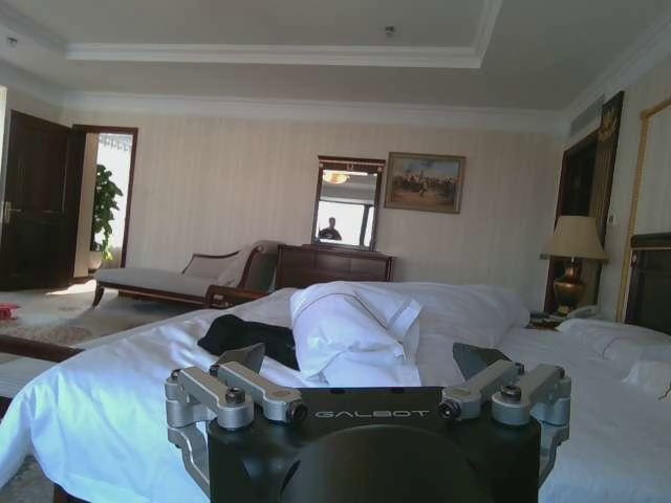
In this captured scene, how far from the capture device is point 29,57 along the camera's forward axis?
4.098 meters

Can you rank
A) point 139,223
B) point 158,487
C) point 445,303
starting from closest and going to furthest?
point 158,487 < point 445,303 < point 139,223

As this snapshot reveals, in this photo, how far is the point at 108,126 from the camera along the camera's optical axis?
5052 millimetres

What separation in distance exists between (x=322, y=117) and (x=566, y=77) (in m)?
2.365

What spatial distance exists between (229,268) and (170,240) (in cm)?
109.7

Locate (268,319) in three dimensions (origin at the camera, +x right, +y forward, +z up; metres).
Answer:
(-0.272, 1.651, -0.250)

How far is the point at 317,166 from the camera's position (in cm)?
456.5

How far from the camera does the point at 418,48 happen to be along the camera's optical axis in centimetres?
335.0

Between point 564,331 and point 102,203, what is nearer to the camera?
point 564,331

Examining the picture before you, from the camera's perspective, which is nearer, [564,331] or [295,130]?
[564,331]

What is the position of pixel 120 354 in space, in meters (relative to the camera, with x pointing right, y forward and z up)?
(-0.540, 1.023, -0.245)

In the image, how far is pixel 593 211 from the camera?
316.3cm

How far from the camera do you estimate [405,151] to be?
438.1cm

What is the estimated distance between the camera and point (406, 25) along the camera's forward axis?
3028mm

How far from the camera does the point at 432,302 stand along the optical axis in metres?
1.441

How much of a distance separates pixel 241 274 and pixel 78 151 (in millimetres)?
2982

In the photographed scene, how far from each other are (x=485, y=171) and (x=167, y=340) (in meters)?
3.812

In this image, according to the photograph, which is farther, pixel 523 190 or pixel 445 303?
pixel 523 190

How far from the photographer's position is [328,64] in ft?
11.630

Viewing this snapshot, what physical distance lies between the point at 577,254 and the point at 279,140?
321.2cm

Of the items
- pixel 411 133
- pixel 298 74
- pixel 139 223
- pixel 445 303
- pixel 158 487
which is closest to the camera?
pixel 158 487

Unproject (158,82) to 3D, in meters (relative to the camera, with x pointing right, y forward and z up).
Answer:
(-1.916, 4.418, 1.875)

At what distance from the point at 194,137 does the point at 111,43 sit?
4.077ft
